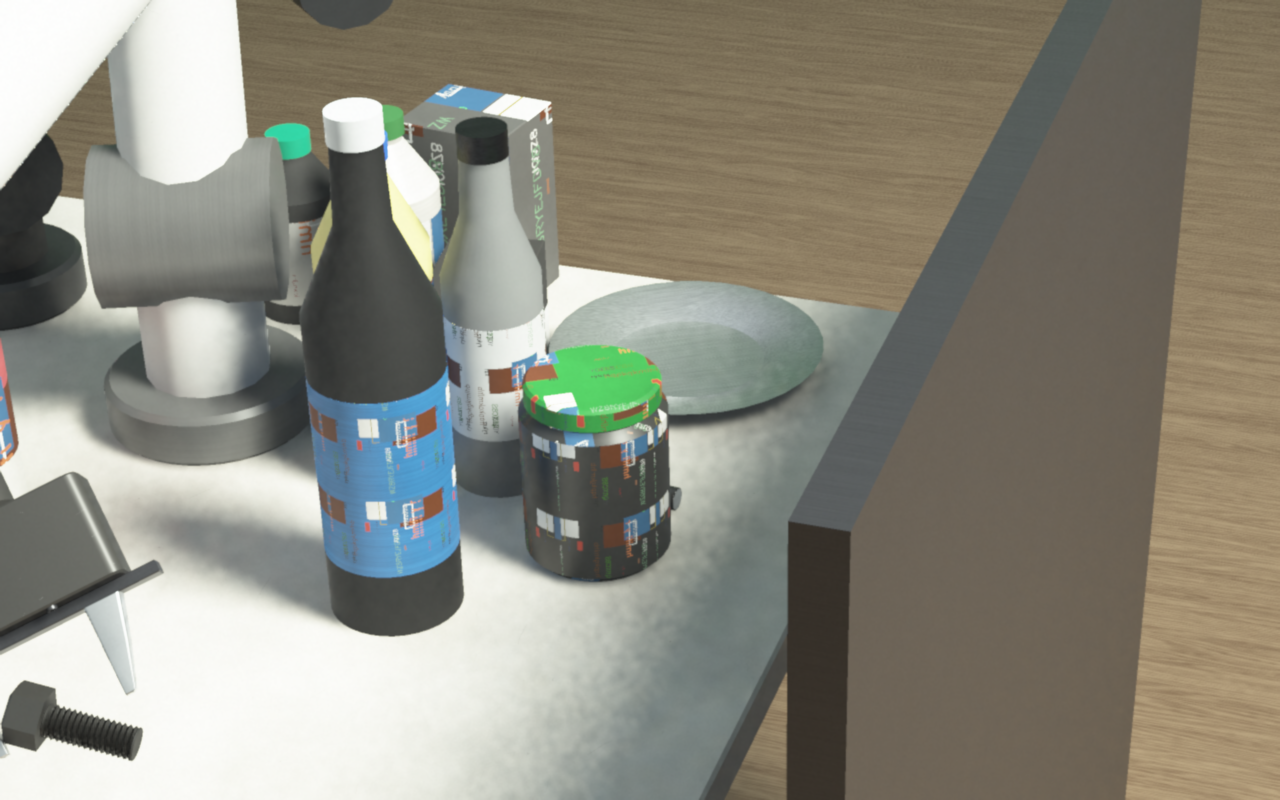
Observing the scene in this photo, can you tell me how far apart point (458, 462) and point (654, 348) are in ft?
0.66

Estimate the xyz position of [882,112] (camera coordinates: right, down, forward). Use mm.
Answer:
(349, -414, 3481)

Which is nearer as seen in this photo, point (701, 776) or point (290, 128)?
point (701, 776)

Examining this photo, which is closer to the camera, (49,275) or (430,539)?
(430,539)

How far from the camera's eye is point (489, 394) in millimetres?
1431

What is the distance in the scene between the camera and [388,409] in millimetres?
1274

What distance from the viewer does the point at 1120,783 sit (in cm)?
175.3

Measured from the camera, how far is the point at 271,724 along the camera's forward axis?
1281 mm

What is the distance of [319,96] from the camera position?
358.6cm

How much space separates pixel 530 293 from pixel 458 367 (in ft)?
0.21

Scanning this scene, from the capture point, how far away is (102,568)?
1.06 meters

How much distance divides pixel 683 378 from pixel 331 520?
33.3 cm

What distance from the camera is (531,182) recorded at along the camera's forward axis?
5.404ft

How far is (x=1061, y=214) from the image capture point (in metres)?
1.06

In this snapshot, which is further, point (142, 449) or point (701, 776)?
point (142, 449)

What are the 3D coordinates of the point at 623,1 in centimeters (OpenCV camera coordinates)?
(-2.7, -64.1, 389.0)

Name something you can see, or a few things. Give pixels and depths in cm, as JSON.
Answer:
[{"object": "bottle", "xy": [379, 401], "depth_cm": 127.0}, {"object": "jar", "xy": [595, 462], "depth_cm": 134.0}]

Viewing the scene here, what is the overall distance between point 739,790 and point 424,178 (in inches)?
32.24
